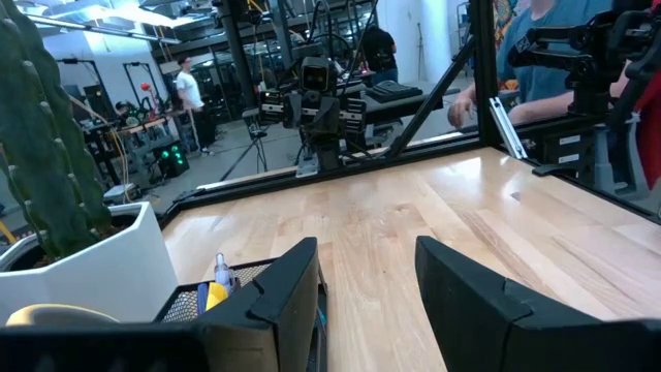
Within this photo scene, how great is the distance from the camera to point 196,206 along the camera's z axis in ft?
2.563

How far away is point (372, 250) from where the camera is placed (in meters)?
0.453

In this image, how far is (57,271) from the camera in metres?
0.272

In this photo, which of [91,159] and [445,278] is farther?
[91,159]

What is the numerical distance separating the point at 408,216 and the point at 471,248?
0.422 ft

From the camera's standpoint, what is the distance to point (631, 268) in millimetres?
322

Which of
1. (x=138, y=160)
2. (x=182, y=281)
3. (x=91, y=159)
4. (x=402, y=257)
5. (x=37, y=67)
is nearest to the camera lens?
(x=37, y=67)

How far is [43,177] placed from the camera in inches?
11.28

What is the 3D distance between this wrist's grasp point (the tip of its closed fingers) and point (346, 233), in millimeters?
406

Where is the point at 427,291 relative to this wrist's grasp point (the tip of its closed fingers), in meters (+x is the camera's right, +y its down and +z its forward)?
(0.017, 0.010, -0.015)

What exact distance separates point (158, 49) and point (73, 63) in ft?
3.518

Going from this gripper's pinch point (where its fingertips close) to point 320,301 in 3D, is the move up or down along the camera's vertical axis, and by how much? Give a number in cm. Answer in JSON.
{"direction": "down", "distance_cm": 10.1}

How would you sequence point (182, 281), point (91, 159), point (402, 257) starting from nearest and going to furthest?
1. point (91, 159)
2. point (402, 257)
3. point (182, 281)

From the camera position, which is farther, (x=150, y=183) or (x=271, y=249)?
(x=150, y=183)

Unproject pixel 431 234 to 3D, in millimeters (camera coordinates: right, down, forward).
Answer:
(134, 61, 458)

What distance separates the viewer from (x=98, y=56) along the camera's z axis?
4.497 m

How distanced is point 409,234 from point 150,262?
322 mm

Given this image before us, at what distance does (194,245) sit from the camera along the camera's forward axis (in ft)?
1.928

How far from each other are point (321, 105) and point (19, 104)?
375 mm

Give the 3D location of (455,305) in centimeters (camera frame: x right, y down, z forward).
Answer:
(2.8, 2.7, 7.7)

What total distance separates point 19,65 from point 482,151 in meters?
0.744

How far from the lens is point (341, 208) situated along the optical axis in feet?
1.990

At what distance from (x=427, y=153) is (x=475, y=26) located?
27.4 centimetres

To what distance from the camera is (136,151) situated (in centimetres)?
445.8

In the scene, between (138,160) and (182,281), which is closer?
(182,281)

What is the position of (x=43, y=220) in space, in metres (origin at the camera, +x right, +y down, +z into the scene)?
(-0.257, 0.028, 0.293)

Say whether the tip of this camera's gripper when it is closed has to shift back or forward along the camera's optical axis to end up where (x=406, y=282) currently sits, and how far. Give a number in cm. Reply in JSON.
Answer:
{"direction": "forward", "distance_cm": 26.5}
